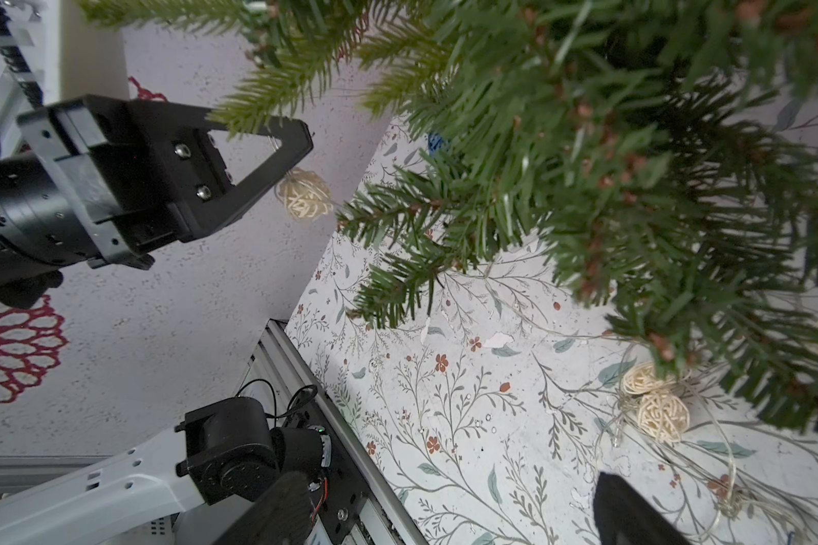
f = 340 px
Width-wise, the cream ball comes in at 28mm.
